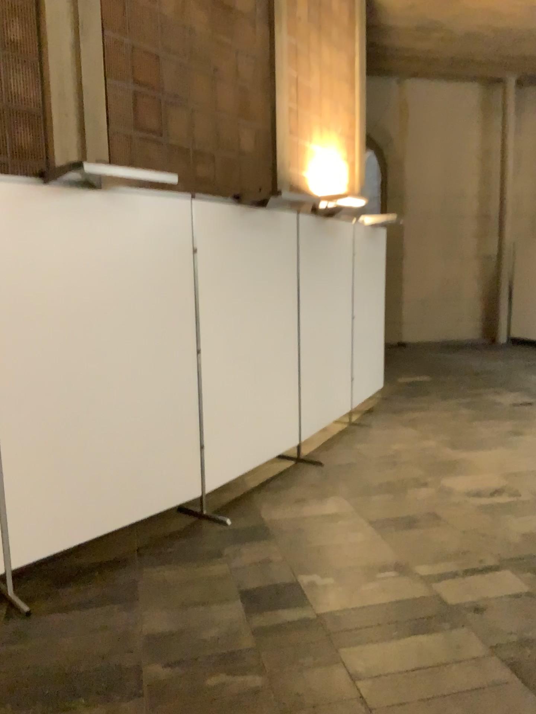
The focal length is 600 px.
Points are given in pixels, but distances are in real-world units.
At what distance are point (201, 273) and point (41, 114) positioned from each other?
1178 mm

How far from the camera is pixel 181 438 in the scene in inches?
140

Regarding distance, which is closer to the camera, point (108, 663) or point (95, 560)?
point (108, 663)

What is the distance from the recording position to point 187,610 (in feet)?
8.85

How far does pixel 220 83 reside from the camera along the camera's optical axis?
4129 mm

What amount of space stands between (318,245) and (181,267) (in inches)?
67.4

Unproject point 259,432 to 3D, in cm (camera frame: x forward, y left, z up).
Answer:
(428, 7, -56)

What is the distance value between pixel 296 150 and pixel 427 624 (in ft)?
11.9

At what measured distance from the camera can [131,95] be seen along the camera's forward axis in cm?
345

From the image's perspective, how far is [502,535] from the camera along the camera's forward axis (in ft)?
11.1

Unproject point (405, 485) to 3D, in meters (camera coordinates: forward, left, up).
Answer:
(4.13, -0.94, -0.90)

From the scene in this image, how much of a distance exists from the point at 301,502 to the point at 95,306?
6.05ft

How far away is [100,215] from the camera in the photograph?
9.88ft

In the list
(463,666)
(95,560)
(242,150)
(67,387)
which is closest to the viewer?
(463,666)

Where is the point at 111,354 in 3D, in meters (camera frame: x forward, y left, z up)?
(3.14, 0.83, 0.00)

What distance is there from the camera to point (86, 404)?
305 centimetres

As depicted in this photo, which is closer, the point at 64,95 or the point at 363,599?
the point at 363,599

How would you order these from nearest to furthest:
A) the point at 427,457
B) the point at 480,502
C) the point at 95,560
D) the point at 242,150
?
1. the point at 95,560
2. the point at 480,502
3. the point at 242,150
4. the point at 427,457

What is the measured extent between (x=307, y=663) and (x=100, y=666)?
0.80 m

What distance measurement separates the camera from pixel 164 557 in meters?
3.20

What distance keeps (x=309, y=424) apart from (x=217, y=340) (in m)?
1.50

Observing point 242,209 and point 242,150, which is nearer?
point 242,209

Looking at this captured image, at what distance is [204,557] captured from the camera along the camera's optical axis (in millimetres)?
3189
